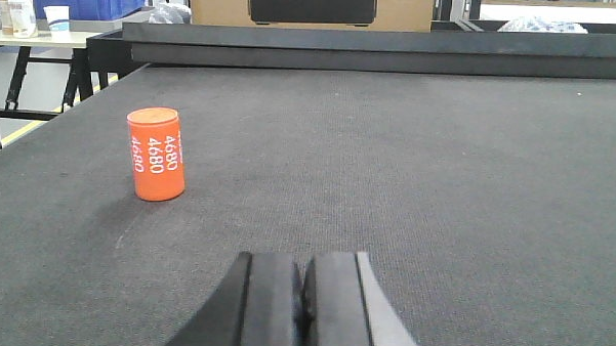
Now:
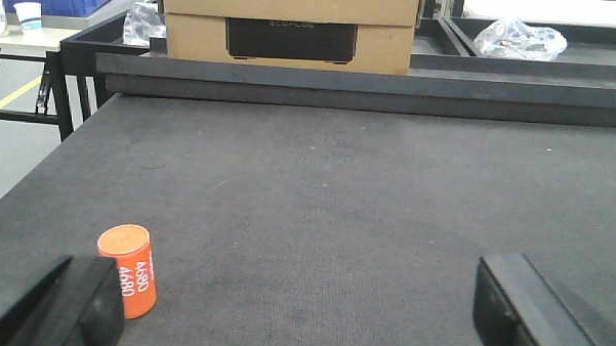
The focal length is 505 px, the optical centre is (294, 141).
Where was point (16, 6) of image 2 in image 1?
[46, 9]
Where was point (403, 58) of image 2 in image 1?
[424, 20]
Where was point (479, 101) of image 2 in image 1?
[504, 55]
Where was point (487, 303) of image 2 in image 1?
on the gripper
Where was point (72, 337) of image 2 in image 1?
on the gripper
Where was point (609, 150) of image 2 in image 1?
out of view
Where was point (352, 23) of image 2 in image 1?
out of view
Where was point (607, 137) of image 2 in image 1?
out of view
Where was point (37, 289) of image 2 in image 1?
on the gripper
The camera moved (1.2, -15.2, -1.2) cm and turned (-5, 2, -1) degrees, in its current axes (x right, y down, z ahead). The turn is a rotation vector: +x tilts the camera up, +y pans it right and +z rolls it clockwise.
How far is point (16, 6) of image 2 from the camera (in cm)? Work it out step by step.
In image 1: (46, 9)
Lens distortion: small
Corrected for the turn = (46, 9) rotated by (5, -2, 1) degrees = (19, -47)
Disparity in y = -47 - 6 = -53 px
Pixels from centre = -47 - 141 = -188 px
Depth = (focal length · move down - pixels from centre · move ahead) / disparity = (505 · (-15.2) - (-188) · (-1.2)) / (-53) = (-7676 - 225.6) / (-53) = -7901.6 / (-53) = 149.1 cm
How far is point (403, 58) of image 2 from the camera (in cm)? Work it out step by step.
In image 1: (424, 20)
Lens distortion: small
Corrected for the turn = (424, 20) rotated by (5, -2, 1) degrees = (411, -24)
Disparity in y = -24 - 58 = -82 px
Pixels from centre = -24 - 141 = -165 px
Depth = (focal length · move down - pixels from centre · move ahead) / disparity = (505 · (-15.2) - (-165) · (-1.2)) / (-82) = (-7676 - 198) / (-82) = -7874 / (-82) = 96.0 cm
